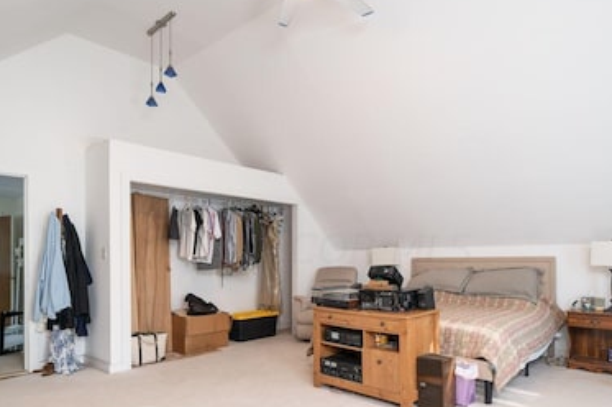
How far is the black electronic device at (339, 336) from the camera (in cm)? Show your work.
Opposite edges: (322, 333), (362, 340)
Physical span ≈ 35.0 cm
Span in the image = √((362 - 322)² + (340 - 333)²) = 41 px
Focal length ≈ 420 px
Depth = focal length · physical span / span in the image = 420 · 35.0 / 41 = 358.5 cm
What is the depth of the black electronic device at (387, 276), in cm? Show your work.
Opposite edges: (367, 271), (403, 280)
Physical span ≈ 32.5 cm
Span in the image = √((403 - 367)² + (280 - 271)²) = 37 px
Depth = focal length · physical span / span in the image = 420 · 32.5 / 37 = 368.9 cm
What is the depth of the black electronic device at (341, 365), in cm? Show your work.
Opposite edges: (319, 366), (361, 366)
Physical span ≈ 35.9 cm
Span in the image = 361 - 319 = 42 px
Depth = focal length · physical span / span in the image = 420 · 35.9 / 42 = 359.0 cm
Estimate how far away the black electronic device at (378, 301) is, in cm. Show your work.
Opposite edges: (359, 299), (400, 300)
Physical span ≈ 33.7 cm
Span in the image = √((400 - 359)² + (300 - 299)²) = 41 px
Depth = focal length · physical span / span in the image = 420 · 33.7 / 41 = 345.2 cm
